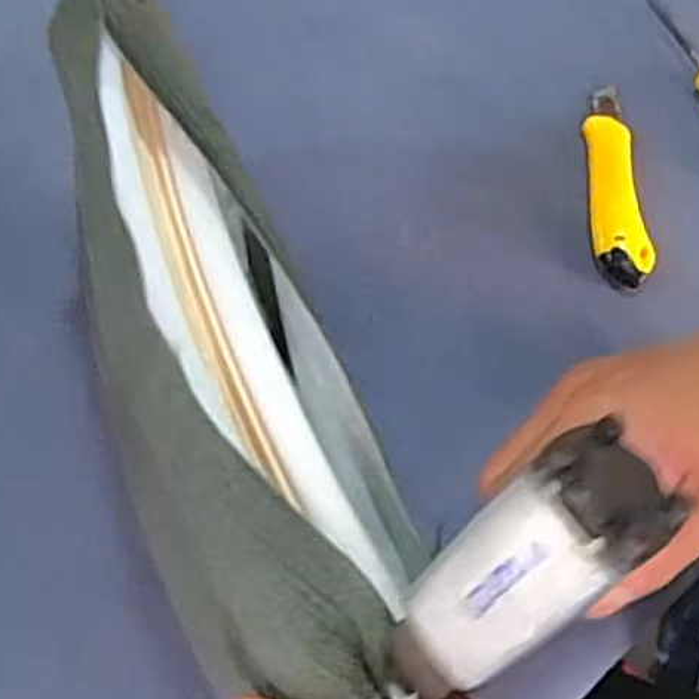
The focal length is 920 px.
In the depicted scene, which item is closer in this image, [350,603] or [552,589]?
[552,589]

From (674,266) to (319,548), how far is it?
1.233 feet

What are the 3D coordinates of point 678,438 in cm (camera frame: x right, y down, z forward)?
(11.2, 3.0, 30.5)

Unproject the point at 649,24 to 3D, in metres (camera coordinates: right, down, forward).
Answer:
(0.236, -0.256, 0.704)

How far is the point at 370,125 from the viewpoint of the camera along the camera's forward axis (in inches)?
26.01

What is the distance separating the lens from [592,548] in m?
0.252

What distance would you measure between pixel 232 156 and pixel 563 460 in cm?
22.8

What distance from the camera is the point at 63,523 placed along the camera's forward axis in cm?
58.4

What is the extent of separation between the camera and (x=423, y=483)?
1.942 feet

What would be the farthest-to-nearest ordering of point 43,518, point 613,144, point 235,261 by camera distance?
point 613,144
point 43,518
point 235,261

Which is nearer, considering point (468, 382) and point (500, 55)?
point (468, 382)

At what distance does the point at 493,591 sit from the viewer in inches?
10.94

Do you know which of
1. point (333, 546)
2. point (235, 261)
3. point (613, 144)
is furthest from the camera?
point (613, 144)

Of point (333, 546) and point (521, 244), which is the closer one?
point (333, 546)

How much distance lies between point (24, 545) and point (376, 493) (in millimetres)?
279

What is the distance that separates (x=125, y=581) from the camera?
0.557m

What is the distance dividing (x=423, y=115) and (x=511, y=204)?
96 mm

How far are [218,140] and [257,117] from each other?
253 mm

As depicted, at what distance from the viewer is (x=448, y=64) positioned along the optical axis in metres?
0.689

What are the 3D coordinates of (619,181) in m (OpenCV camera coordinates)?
(0.195, -0.121, 0.647)

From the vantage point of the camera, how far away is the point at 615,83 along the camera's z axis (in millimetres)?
687

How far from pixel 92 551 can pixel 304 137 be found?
312 mm

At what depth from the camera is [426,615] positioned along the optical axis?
0.298 metres
